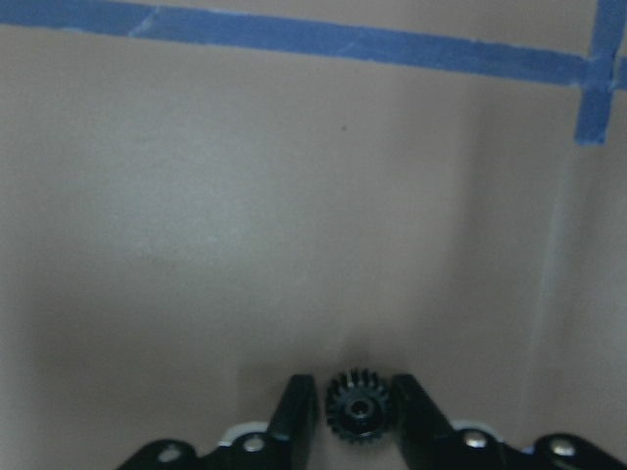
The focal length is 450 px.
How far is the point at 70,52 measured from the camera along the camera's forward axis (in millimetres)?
138

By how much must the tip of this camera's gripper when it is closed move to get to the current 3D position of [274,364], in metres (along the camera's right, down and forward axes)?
(-0.026, -0.015, -0.009)

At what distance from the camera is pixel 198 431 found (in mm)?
154

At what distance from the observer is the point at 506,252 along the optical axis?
0.481ft

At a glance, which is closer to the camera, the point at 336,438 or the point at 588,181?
the point at 336,438

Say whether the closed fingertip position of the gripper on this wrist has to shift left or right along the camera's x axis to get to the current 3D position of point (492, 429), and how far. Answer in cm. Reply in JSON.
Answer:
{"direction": "right", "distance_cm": 4.7}

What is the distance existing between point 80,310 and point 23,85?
0.072 metres

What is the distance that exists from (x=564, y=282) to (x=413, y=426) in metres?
0.071

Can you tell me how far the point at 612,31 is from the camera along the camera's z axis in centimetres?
13.8

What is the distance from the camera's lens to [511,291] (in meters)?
0.148

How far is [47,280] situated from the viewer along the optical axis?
147 mm

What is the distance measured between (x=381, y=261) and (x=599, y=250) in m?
0.070

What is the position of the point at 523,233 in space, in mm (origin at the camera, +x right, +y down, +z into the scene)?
(67, -1, 146)

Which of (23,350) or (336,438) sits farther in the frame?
(23,350)

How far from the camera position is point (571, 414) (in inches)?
6.06

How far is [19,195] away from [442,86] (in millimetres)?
137

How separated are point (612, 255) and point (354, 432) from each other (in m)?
0.101

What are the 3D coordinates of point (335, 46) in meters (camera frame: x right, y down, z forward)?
(0.006, -0.058, 0.138)

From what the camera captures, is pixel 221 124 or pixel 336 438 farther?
pixel 221 124

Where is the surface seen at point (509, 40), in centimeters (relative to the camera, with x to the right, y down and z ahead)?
(5.9, -6.0, 13.8)

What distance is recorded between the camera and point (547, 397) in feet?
0.502

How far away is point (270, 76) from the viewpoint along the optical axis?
0.139 m

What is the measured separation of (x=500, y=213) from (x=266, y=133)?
0.256 feet

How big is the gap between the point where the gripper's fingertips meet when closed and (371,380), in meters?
0.018
